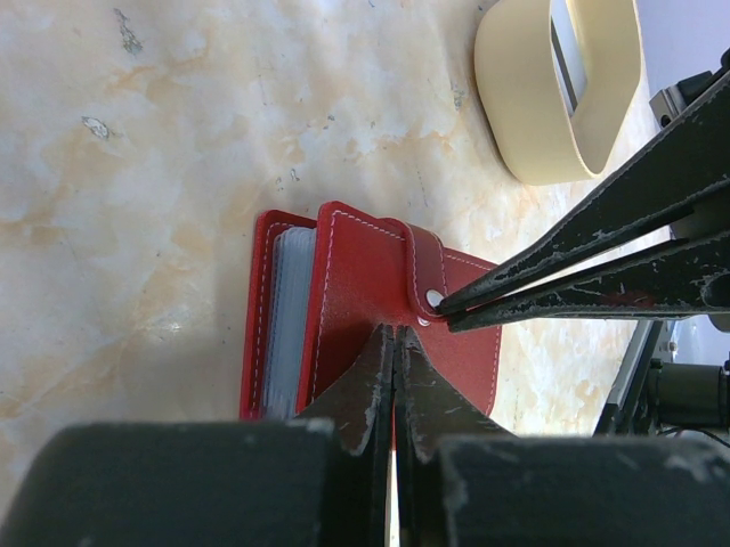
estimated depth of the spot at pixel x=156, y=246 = 4.9 inches
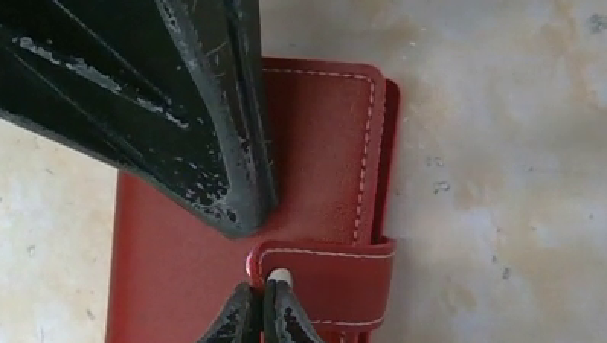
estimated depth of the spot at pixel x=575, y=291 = 6.7 inches
